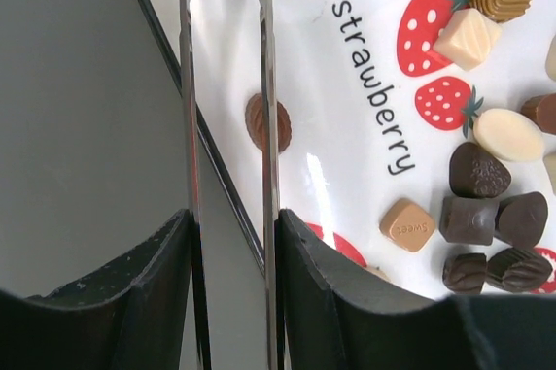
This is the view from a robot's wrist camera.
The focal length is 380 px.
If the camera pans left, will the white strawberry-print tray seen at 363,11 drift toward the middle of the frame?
No
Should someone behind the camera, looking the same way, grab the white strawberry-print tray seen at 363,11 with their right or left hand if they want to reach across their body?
Left
